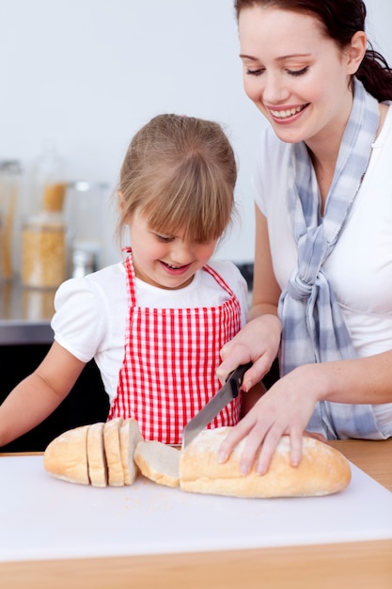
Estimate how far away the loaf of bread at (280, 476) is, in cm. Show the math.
Edges: (179, 459), (351, 474)
Physical size ≈ 19.1 cm
Size in the image = √((351 − 179)² + (474 − 459)²) = 173 px
Focal length ≈ 1370 px
Distance = focal length × physical size ÷ size in the image = 1370 × 19.1 ÷ 173 = 151.3 cm
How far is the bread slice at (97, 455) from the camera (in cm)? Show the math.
Edges: (95, 423), (99, 487)
Physical size ≈ 7.1 cm
Size in the image = √((99 − 95)² + (487 − 423)²) = 64 px
Distance = focal length × physical size ÷ size in the image = 1370 × 7.1 ÷ 64 = 152.0 cm
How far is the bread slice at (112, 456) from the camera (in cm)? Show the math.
Edges: (113, 419), (114, 486)
Physical size ≈ 7.5 cm
Size in the image = √((114 − 113)² + (486 − 419)²) = 67 px
Distance = focal length × physical size ÷ size in the image = 1370 × 7.5 ÷ 67 = 153.4 cm
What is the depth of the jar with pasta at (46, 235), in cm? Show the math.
Edges: (46, 184), (46, 288)
Physical size ≈ 19.9 cm
Size in the image = 288 − 184 = 104 px
Distance = focal length × physical size ÷ size in the image = 1370 × 19.9 ÷ 104 = 262.1 cm
